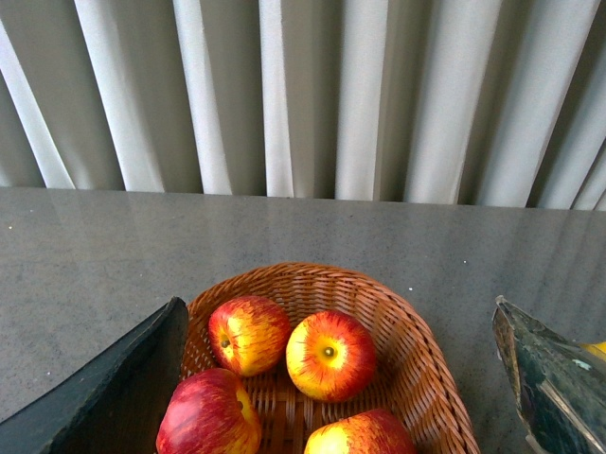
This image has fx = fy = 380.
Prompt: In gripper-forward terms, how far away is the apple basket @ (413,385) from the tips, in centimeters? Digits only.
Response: 12.3

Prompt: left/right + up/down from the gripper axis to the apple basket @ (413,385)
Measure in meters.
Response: 0.081 to the right, 0.189 down

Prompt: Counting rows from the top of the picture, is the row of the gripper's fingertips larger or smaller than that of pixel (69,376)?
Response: smaller

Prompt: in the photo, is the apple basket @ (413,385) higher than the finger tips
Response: no

